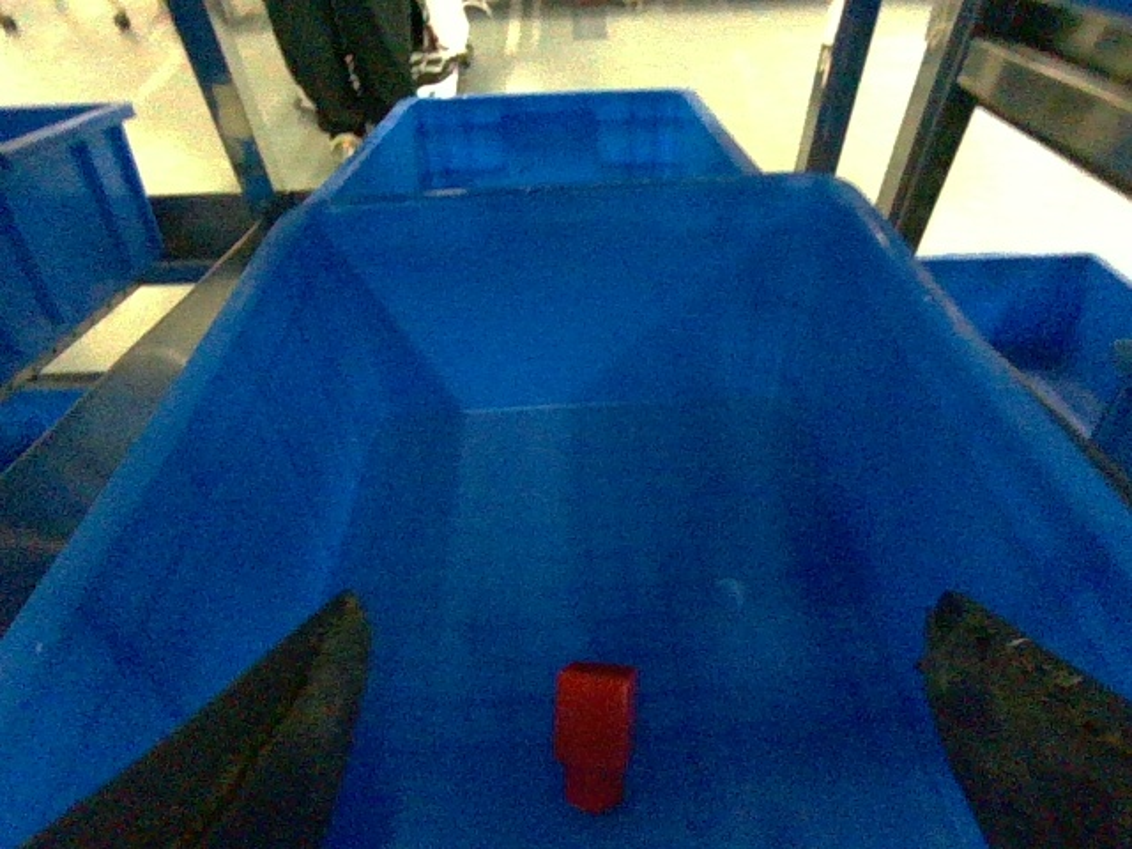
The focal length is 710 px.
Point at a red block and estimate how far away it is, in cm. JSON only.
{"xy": [596, 733], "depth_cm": 28.0}
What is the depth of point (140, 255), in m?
0.840
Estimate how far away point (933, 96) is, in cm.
74.3
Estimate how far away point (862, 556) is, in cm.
39.2
